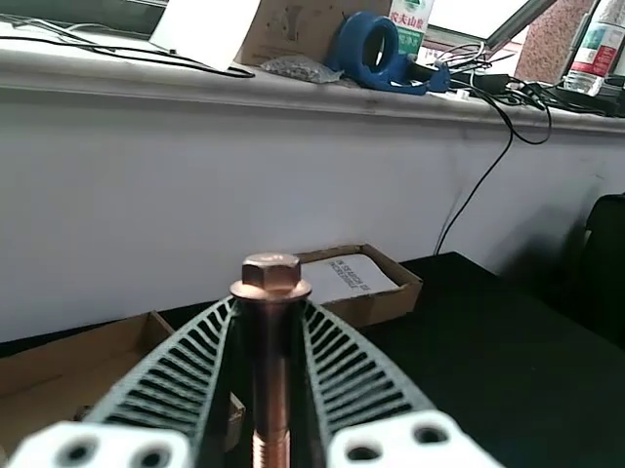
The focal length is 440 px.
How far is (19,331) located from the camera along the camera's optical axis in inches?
16.39

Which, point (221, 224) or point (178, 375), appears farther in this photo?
point (221, 224)

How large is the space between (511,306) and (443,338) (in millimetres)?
173

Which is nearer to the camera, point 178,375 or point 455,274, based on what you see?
point 178,375

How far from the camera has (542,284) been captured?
3.202 ft

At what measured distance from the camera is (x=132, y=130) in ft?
1.283

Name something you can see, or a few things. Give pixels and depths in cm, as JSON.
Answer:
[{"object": "bottle", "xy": [409, 15], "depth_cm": 55.7}]

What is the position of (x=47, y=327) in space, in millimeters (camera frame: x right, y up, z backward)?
(-249, -97, -432)

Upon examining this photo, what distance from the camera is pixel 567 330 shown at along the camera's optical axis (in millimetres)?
623

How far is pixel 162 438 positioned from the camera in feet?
0.234

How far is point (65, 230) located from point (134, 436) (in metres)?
0.378

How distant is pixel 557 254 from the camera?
98.1cm

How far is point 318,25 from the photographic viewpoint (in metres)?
0.478

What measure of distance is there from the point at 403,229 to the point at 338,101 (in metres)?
0.259

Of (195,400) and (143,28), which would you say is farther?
(143,28)

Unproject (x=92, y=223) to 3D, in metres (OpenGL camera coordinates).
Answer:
(-0.195, 0.003, -0.410)

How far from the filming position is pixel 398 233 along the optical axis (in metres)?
0.662

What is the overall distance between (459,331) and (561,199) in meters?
0.481
